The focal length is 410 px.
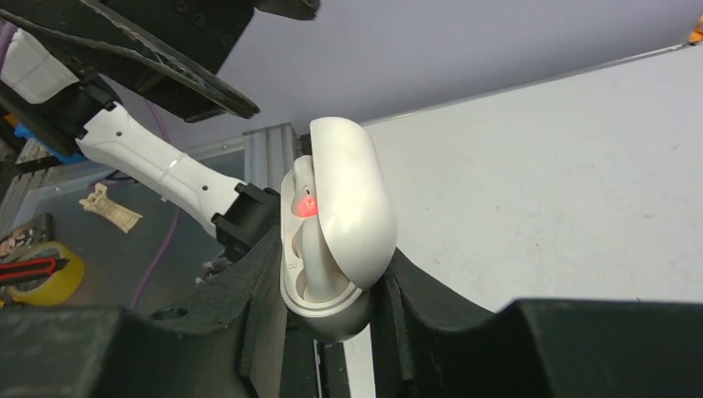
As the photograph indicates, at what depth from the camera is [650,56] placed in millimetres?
713

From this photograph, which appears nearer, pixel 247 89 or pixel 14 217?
pixel 247 89

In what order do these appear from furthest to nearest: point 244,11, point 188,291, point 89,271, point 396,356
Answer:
point 89,271, point 188,291, point 244,11, point 396,356

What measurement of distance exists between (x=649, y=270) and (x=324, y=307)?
0.544 m

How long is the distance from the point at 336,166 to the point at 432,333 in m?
0.056

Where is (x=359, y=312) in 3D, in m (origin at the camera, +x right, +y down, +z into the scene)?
(0.002, 0.029, 0.105)

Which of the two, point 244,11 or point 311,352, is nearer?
point 244,11

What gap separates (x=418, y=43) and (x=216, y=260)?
0.472 m

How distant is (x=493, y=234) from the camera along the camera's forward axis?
56.6cm

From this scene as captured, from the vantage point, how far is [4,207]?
2.547 ft

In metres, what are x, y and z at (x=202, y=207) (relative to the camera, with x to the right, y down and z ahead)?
(-0.172, 0.010, 0.471)

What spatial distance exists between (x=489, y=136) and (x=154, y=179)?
0.501 metres

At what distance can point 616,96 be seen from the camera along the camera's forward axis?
0.674 m

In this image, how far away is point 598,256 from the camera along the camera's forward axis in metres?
0.522

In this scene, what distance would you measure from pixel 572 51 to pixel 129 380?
2.838 ft

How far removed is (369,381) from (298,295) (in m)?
0.422

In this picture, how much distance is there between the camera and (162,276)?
617mm

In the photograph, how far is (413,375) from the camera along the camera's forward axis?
0.076 meters

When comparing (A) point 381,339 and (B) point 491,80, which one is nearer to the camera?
(A) point 381,339

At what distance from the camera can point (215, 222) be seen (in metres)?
0.466

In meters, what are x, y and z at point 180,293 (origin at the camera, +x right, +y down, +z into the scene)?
(-0.250, 0.137, 0.592)

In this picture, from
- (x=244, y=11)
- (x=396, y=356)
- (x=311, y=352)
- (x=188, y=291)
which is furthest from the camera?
(x=188, y=291)

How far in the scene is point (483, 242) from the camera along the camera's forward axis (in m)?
0.561
